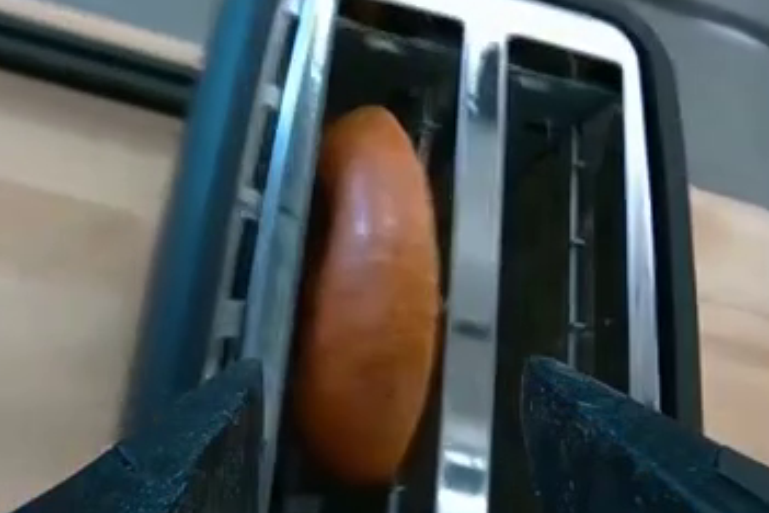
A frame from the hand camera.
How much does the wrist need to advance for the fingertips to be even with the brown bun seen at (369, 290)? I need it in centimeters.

4.4

